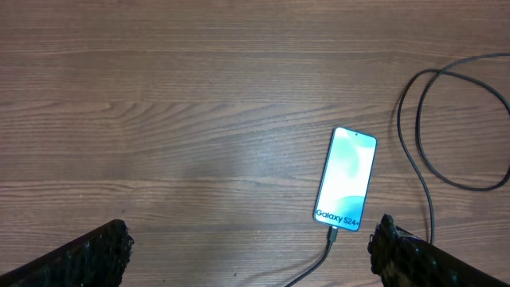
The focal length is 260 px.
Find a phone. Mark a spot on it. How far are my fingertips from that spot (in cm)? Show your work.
Where the fingertips would meet: pixel (253, 235), depth ~ 9.5 cm
Phone: pixel (351, 155), depth ~ 42.3 cm
Forward = object depth - fingertip depth = 42.3 - 9.5 = 32.8 cm
Right of the fingertips ~ 15.8 cm
Down from the fingertips ~ -1.6 cm
Straight-line distance = sqrt(forward**2 + right**2 + down**2) = sqrt(32.8**2 + 15.8**2 + (-1.6)**2) = 36.4 cm
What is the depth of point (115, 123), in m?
0.406
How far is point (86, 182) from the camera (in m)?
0.390
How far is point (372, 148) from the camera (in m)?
0.427
